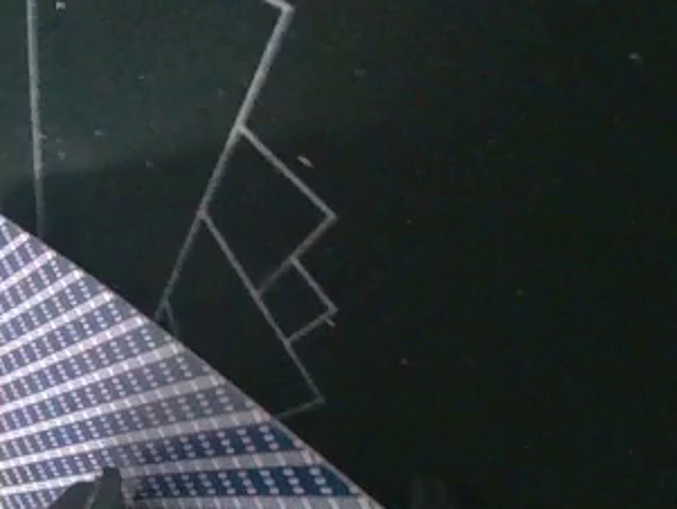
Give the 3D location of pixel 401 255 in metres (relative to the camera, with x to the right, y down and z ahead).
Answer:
(0.006, 0.000, 0.090)

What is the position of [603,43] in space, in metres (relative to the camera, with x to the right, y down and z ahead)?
(0.023, -0.018, 0.077)

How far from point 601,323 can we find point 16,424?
2.76 inches

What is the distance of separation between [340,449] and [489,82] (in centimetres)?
4.4

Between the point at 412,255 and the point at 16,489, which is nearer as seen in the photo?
the point at 412,255

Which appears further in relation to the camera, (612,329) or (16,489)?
(16,489)

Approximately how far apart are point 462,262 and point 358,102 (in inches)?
0.73

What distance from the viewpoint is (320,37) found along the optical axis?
0.282 ft

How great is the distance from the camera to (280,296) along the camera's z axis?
0.097m

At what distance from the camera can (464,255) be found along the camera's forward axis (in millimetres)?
88

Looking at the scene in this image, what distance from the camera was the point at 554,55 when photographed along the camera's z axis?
7.9 cm

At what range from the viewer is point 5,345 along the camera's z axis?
106mm

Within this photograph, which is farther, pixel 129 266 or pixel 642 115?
pixel 129 266

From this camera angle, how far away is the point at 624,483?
89mm

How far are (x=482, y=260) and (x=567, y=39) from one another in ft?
0.073

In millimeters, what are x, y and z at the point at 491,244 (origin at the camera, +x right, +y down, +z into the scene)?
(14, -1, 87)

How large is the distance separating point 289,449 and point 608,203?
0.119 ft

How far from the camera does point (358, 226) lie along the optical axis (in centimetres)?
9.1

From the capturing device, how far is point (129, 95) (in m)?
0.095

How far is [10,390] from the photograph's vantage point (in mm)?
108

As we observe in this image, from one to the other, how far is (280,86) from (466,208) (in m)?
0.022
